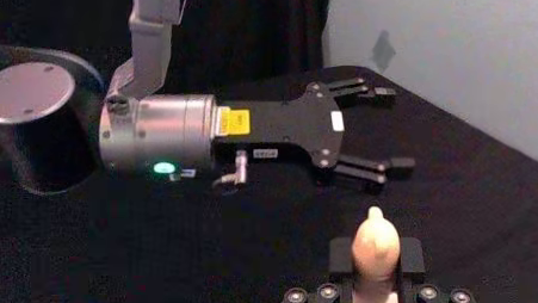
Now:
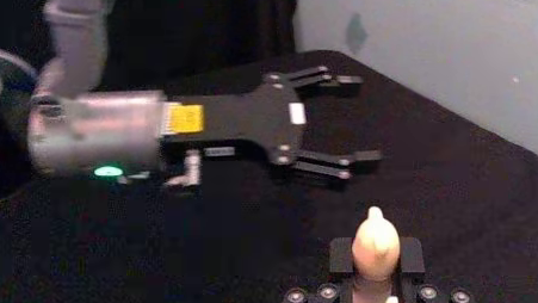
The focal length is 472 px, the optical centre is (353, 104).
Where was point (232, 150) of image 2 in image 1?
[275, 153]
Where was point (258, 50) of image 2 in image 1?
[287, 63]
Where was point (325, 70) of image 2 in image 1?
[362, 82]
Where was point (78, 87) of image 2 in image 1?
[144, 89]
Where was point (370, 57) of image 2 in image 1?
[397, 74]
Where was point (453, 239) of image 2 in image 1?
[477, 248]
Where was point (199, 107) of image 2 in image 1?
[248, 112]
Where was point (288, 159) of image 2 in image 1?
[329, 162]
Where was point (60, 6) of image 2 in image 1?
[139, 15]
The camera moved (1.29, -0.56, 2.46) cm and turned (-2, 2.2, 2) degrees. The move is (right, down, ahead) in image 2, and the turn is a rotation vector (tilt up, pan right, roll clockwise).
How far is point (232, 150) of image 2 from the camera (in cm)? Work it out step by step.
Match in image 1: (275, 153)
Lens distortion: small
Without the rotation = (275, 153) rotated by (2, -2.2, -2) degrees = (258, 140)
Parallax in x = 258 − 232 = 26 px
Pixels from centre = 258 − 353 = -95 px
Depth = (focal length × move right − pixels from centre × move ahead) ÷ parallax = (472 × 1.29 − (-95) × 2.46) ÷ 26 = (608.88 − (-233.7)) ÷ 26 = 842.58 ÷ 26 = 32.4 cm
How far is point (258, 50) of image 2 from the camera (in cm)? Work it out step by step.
Match in image 1: (287, 63)
Lens distortion: small
Without the rotation = (287, 63) rotated by (2, -2.2, -2) degrees = (266, 49)
Parallax in x = 266 − 258 = 8 px, too small to triangulate
Estimated depth ≈ 96.4 cm
